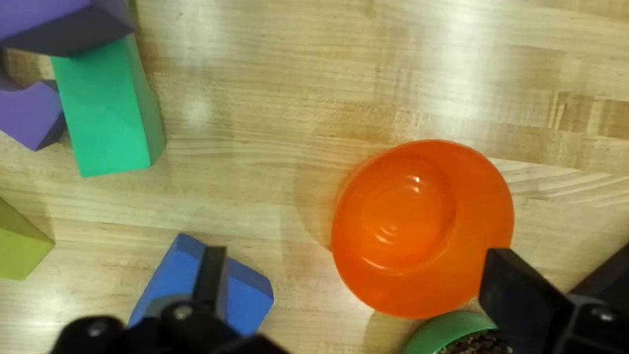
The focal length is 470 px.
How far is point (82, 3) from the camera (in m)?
0.15
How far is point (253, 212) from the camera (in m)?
0.34
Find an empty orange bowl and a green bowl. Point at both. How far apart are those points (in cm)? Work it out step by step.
Empty orange bowl: at (422, 225), depth ≈ 34.6 cm
Green bowl: at (437, 337), depth ≈ 33.5 cm
Gap across the image ≈ 8.0 cm
Depth gap = 34.6 - 33.5 = 1.1 cm
Distance = √(gap across the image² + depth gap²) = √(8.0² + 1.1²) = 8.1 cm
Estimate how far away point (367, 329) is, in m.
0.37
